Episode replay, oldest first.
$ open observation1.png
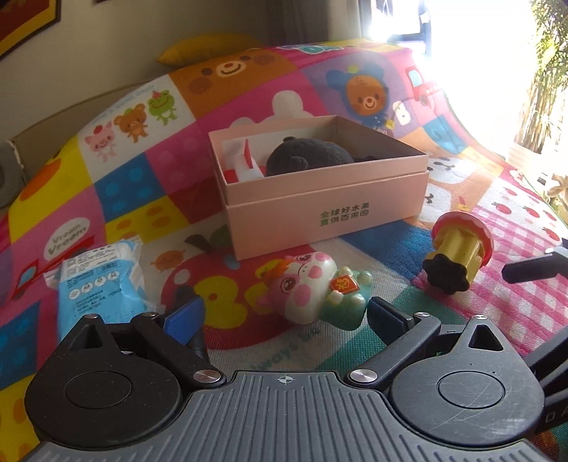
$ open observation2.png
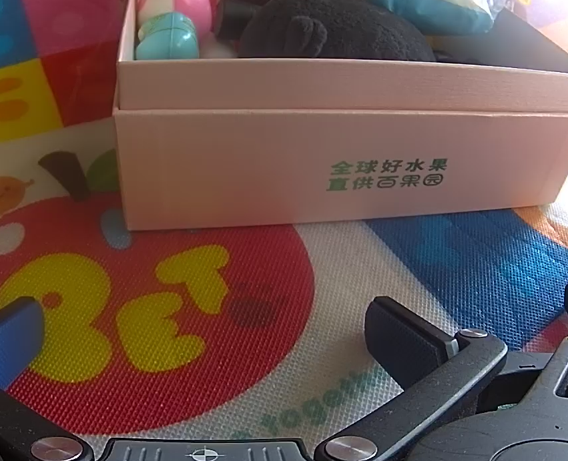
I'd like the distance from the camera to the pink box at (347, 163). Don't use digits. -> seventeen centimetres
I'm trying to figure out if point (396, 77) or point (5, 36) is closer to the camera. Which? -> point (396, 77)
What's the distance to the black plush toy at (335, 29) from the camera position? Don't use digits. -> eighteen centimetres
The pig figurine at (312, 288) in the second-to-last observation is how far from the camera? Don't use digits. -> fourteen centimetres
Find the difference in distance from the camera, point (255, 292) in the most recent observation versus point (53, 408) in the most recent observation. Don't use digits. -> four centimetres
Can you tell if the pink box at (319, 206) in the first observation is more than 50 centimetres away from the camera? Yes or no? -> no
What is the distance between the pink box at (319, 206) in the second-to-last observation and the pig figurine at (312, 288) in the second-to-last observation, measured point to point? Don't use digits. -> nine centimetres
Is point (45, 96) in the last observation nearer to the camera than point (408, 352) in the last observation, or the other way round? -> point (408, 352) in the last observation
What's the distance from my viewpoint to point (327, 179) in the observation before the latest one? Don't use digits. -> twenty centimetres
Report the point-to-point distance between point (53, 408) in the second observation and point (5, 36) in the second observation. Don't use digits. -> twenty-eight centimetres
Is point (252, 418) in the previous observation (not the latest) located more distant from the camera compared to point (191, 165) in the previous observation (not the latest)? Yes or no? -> no
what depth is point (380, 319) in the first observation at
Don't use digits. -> twelve centimetres
